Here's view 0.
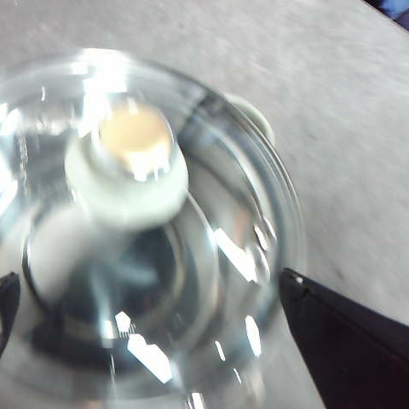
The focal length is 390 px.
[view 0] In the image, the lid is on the left.
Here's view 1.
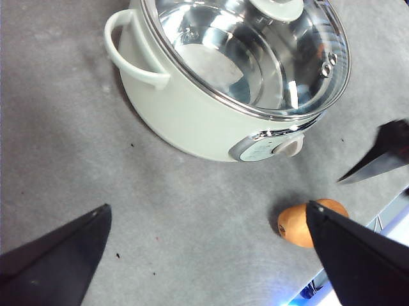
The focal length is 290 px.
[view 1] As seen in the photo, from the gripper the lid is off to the right.
